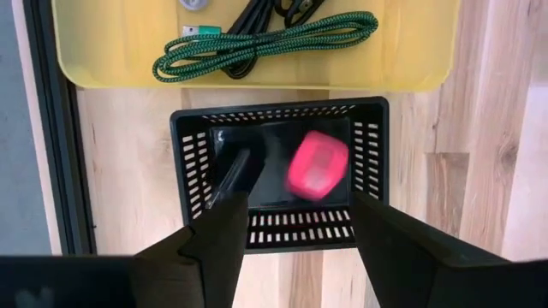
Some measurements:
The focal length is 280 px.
- Relative to the gripper's fingertips, which is closer, the yellow bin at (x=115, y=32) or the small pink cube at (x=317, y=172)?
1) the small pink cube
2) the yellow bin
- 1)
- Seen from the wrist camera, is moving the black basket at (x=295, y=225) toward the yellow bin at (x=115, y=32) a move to the right or to the left?
1) right
2) left
- 2)
- Can you tell me whether moving the gripper 5.2 cm forward would bring its fingertips beyond the black basket at (x=295, y=225)?
1) No
2) Yes
- 1)
- With the small pink cube at (x=317, y=172) as the reference, is the black basket at (x=295, y=225) down or up on screen?
1) down
2) up
- 1)
